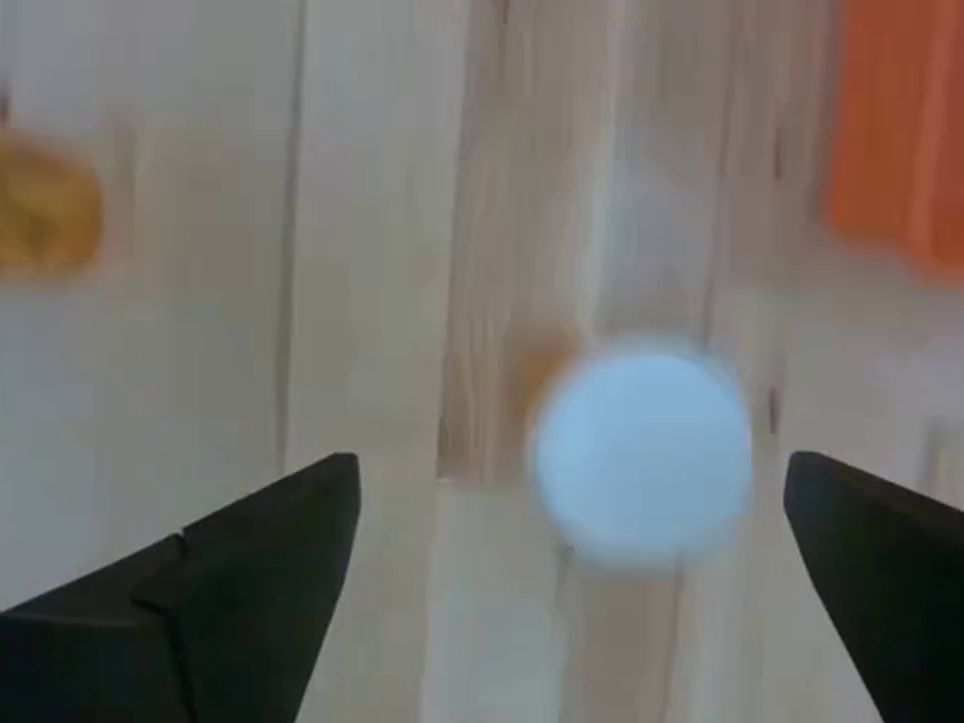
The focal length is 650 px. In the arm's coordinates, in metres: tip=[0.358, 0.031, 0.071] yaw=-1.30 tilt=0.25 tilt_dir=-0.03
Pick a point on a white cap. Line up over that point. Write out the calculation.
White cap: pixel (641, 432)
Spot straight below the gripper: (561, 451)
Offset right in the picture ≈ 0.016 m
Offset up in the picture ≈ 0.004 m
Picture right, in the arm's axes = (cos(yaw), sin(yaw)) = (cos(-1.30), sin(-1.30)) = (0.267, -0.964)
Picture up, in the arm's axes = (-sin(yaw), cos(yaw)) = (0.964, 0.267)
Move = offset right × picture right + offset up × picture up = 0.016 × (0.267, -0.964) + 0.004 × (0.964, 0.267) = (0.008, -0.014) m
New position = tip + move = (0.358, 0.031) + (0.008, -0.014) = (0.366, 0.017) m
Distance to move = √(0.008² + (-0.014)²) = 0.016 m
Lined up before moving (within 0.02 m)? 0.016 < 0.02, so yes
